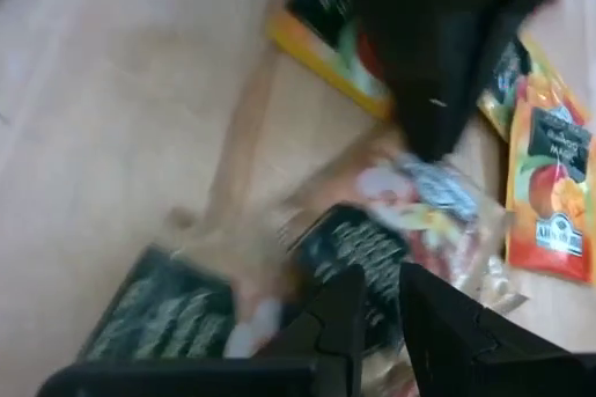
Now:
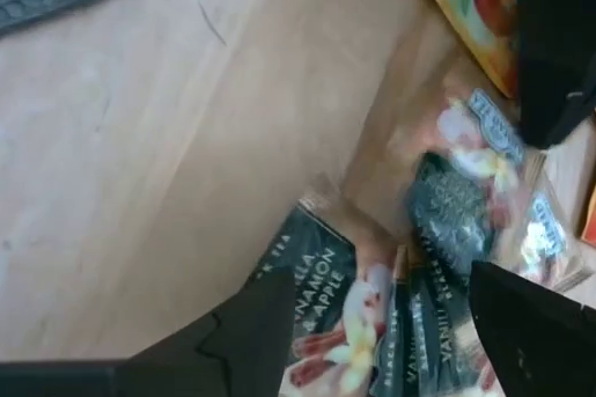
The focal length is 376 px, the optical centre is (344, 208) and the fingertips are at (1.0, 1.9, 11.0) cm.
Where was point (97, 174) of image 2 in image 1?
out of view
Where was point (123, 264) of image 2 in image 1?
out of view
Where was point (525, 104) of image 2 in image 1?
[407, 125]
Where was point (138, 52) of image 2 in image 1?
out of view
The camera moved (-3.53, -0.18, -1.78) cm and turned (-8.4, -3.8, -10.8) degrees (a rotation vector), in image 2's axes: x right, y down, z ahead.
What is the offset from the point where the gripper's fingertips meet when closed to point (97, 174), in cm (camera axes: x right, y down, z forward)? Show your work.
Match in image 1: out of view, so can't triangulate
Depth ≈ 9.9 cm
Right of the camera = (x − centre x) × depth / focal length = (97 − 344) × 9.9 / 376 = -6.5 cm
Down from the camera = (y − centre y) × depth / focal length = (174 − 208) × 9.9 / 376 = -0.9 cm
From the fingertips = (right, down, depth) − fingertips = (-6.5, -0.9, 9.9) − (1.0, 1.9, 11.0) = (-7.5, -2.8, -1.1) cm
Would the fingertips close on that exact spot? no
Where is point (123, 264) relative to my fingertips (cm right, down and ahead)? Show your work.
Match in image 1: out of view, so can't triangulate
Depth ≈ 10.2 cm
Right of the camera = (x − centre x) × depth / focal length = (123 − 344) × 10.2 / 376 = -6.0 cm
Down from the camera = (y − centre y) × depth / focal length = (264 − 208) × 10.2 / 376 = 1.5 cm
From the fingertips = (right, down, depth) − fingertips = (-6.0, 1.5, 10.2) − (1.0, 1.9, 11.0) = (-7.0, -0.4, -0.8) cm
Would the fingertips close on that exact spot? no
